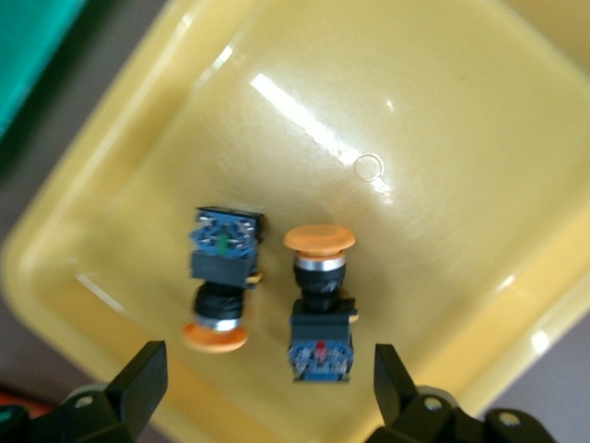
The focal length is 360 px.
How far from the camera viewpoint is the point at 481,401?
19.5 centimetres

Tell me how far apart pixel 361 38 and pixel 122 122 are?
0.140 meters

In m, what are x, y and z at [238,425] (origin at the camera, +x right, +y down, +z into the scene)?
(-0.038, 0.132, 0.230)

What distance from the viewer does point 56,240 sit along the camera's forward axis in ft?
0.698

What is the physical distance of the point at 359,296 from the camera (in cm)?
21.9

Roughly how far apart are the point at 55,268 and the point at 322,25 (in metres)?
0.216

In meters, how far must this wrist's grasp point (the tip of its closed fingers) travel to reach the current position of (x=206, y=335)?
0.055

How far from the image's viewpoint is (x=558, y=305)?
188 millimetres

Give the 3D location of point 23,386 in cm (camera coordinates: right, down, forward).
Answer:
(-18.9, 11.3, 24.5)

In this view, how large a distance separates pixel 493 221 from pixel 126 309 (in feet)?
0.770

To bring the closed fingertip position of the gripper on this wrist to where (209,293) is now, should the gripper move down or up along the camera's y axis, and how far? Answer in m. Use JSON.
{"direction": "up", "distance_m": 0.020}

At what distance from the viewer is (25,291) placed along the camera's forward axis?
207mm

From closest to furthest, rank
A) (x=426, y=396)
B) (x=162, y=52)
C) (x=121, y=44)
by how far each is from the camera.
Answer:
1. (x=426, y=396)
2. (x=162, y=52)
3. (x=121, y=44)

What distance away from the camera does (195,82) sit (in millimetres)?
207

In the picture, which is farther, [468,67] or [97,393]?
[468,67]

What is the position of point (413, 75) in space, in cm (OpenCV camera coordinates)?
(6.5, -8.3, 19.9)

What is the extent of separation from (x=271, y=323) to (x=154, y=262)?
8.4cm

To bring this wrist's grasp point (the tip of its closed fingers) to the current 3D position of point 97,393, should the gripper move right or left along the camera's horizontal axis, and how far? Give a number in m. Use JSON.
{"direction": "left", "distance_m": 0.053}

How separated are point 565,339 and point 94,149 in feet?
0.963

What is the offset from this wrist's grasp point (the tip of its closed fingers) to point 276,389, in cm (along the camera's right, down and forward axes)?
(-0.3, 4.9, 6.9)

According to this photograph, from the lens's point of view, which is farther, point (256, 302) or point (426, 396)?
point (256, 302)

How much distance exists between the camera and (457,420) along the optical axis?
3.96 inches

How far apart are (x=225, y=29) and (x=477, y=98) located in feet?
0.479

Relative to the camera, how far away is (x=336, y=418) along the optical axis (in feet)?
0.762

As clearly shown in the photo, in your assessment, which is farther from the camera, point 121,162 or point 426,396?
point 121,162

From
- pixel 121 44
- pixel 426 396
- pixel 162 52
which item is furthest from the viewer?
pixel 121 44

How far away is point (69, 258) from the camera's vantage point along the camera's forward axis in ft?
0.740
